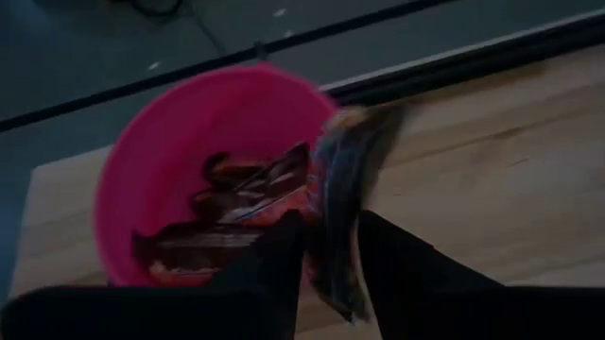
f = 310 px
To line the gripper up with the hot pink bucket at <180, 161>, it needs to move 101 millimeters left.
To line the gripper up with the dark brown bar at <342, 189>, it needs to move 3 millimeters right.
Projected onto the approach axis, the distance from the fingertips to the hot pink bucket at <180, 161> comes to 114 millimeters.
